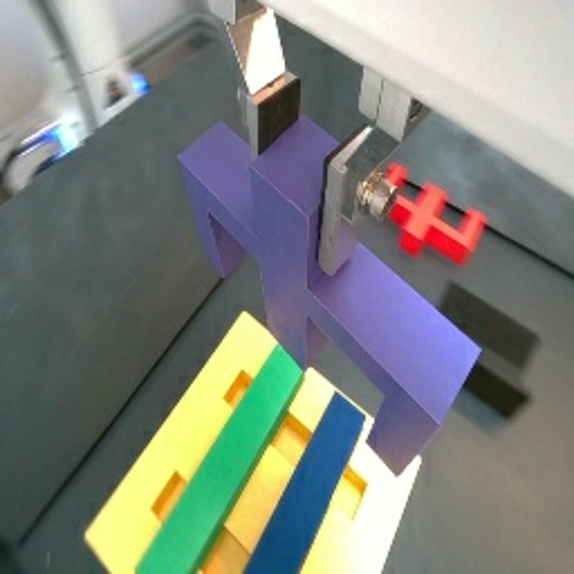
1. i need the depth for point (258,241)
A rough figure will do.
That's 7 inches.
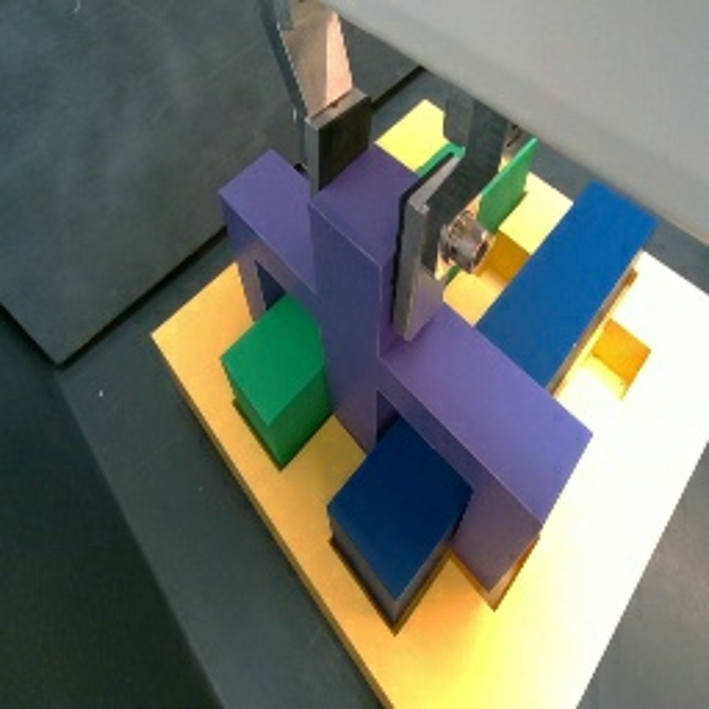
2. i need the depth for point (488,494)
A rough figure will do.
That's 5 inches.
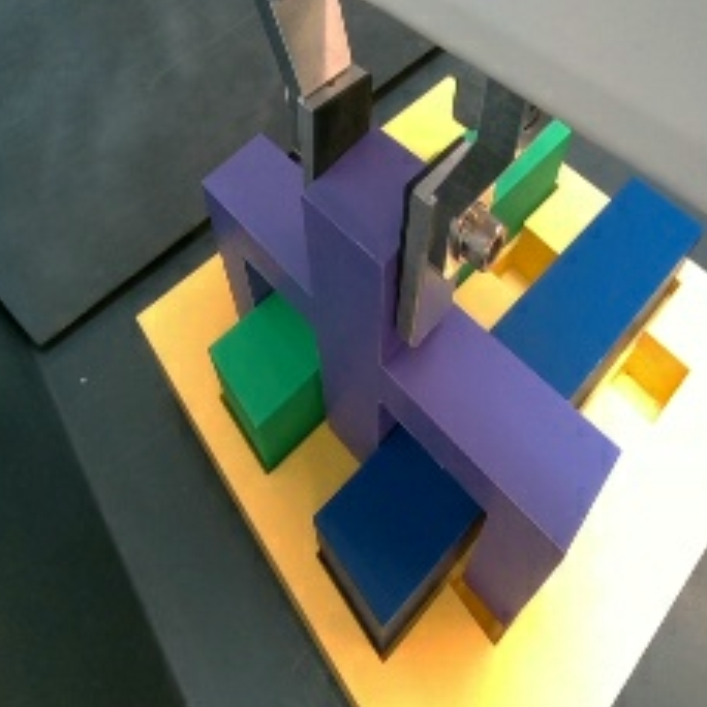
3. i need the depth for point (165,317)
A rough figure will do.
That's 10 inches.
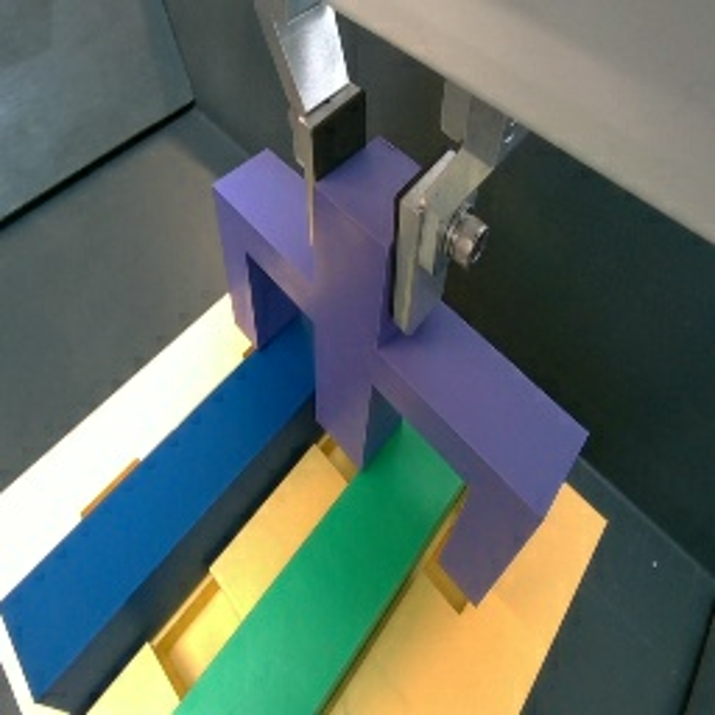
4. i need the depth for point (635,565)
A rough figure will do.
That's 10 inches.
